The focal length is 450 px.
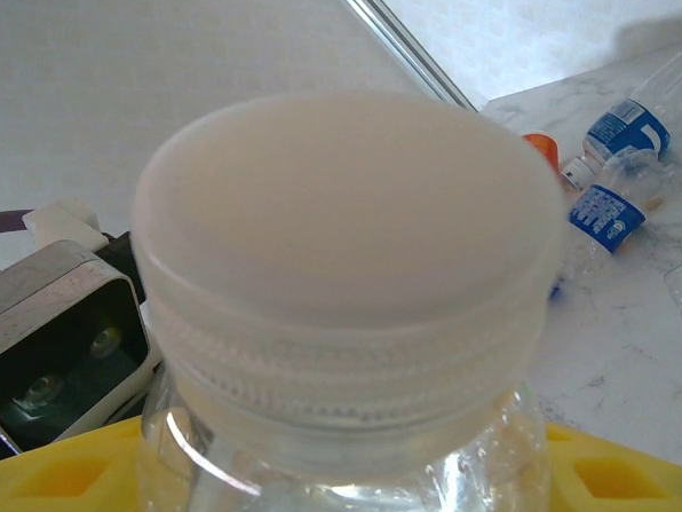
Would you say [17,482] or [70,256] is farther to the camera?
[70,256]

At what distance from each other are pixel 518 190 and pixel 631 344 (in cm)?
36.1

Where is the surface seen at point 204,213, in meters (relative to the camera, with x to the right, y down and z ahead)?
(-0.020, -0.006, 0.065)

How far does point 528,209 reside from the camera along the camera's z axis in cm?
6.9

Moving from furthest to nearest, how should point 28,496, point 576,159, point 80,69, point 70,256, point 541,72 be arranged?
1. point 541,72
2. point 80,69
3. point 576,159
4. point 70,256
5. point 28,496

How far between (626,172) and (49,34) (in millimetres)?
678

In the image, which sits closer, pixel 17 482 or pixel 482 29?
pixel 17 482

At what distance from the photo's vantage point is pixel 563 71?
2.221 feet

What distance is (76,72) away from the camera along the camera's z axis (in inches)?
22.91

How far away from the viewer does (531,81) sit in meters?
0.738

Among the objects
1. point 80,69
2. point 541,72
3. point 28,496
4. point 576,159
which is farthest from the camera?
point 541,72

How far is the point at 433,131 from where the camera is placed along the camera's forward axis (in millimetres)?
79

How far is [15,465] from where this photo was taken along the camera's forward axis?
0.067 metres

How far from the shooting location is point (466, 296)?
5.9cm

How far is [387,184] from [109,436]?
0.210 feet

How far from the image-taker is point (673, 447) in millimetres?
294

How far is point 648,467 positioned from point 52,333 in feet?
0.400

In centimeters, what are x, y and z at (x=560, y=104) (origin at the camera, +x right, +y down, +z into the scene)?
(31.6, -21.8, 65.1)

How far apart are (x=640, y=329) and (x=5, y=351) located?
412 millimetres

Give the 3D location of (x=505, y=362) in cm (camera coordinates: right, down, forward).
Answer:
(2.4, 1.5, 6.5)

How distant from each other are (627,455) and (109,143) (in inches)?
27.58

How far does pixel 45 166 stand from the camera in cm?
57.3

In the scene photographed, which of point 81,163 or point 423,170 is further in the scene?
point 81,163
